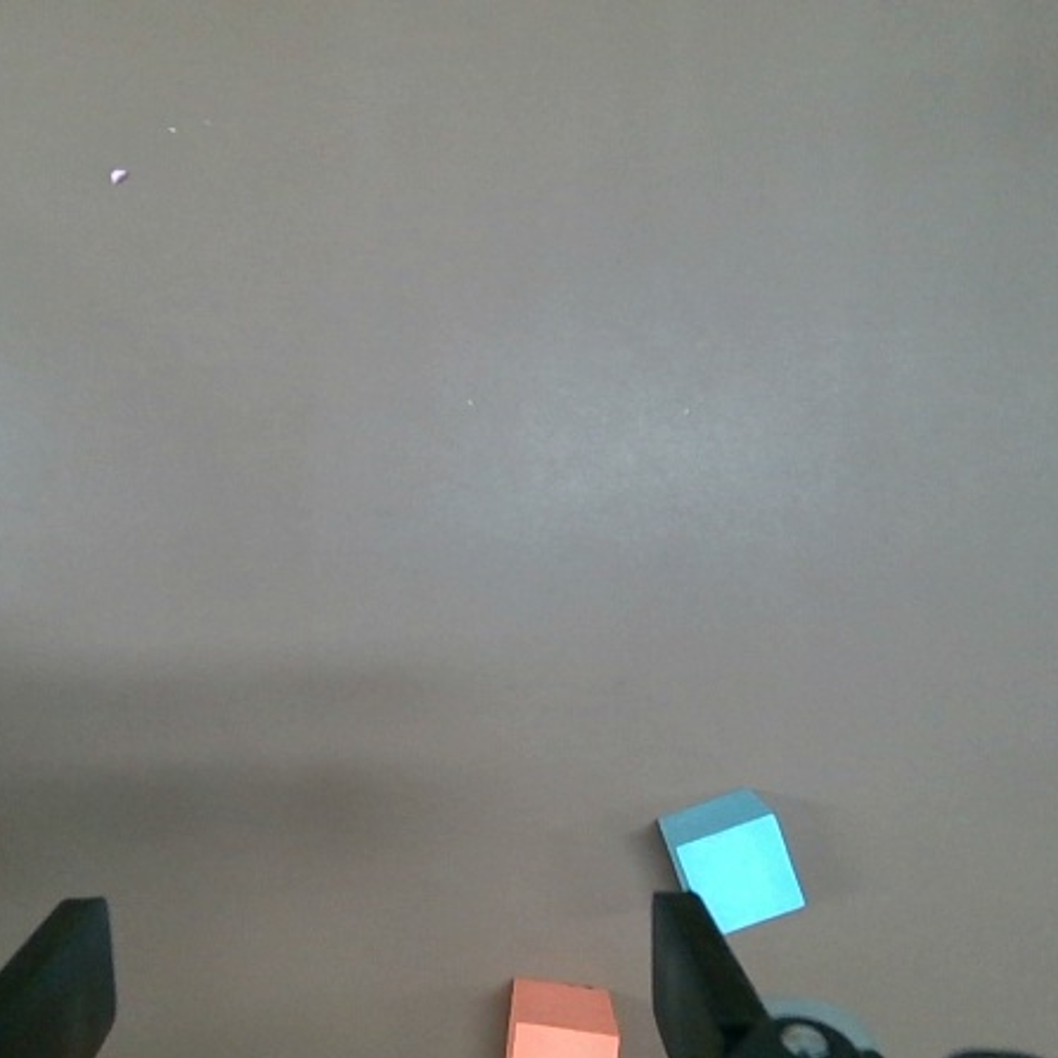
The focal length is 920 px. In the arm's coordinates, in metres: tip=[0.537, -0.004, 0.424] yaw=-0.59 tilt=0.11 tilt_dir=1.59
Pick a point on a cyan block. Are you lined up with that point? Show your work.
Cyan block: pixel (727, 846)
Where the gripper would land: (465, 646)
Offset right in the image ~ 0.153 m
Offset up in the image ~ -0.114 m
Image right, in the arm's axes = (cos(yaw), sin(yaw)) = (cos(-0.59), sin(-0.59)) = (0.831, -0.556)
Image up, in the arm's axes = (-sin(yaw), cos(yaw)) = (0.556, 0.831)
Move = offset right * image right + offset up * image up = 0.153 * (0.831, -0.556) + (-0.114) * (0.556, 0.831) = (0.064, -0.180) m
New position = tip + move = (0.537, -0.004) + (0.064, -0.180) = (0.601, -0.184) m
Distance to move = sqrt(0.064**2 + (-0.180)**2) = 0.191 m
Lined up (within 0.02 m)? 0.191 >= 0.02, so no
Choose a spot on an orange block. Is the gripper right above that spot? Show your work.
Orange block: pixel (564, 1030)
Where the gripper would land: (465, 646)
Offset right in the image ~ 0.057 m
Offset up in the image ~ -0.228 m
Image right, in the arm's axes = (cos(yaw), sin(yaw)) = (cos(-0.59), sin(-0.59)) = (0.831, -0.556)
Image up, in the arm's axes = (-sin(yaw), cos(yaw)) = (0.556, 0.831)
Move = offset right * image right + offset up * image up = 0.057 * (0.831, -0.556) + (-0.228) * (0.556, 0.831) = (-0.079, -0.221) m
New position = tip + move = (0.537, -0.004) + (-0.079, -0.221) = (0.458, -0.225) m
Distance to move = sqrt((-0.079)**2 + (-0.221)**2) = 0.235 m
Lined up (within 0.02 m)? 0.235 >= 0.02, so no
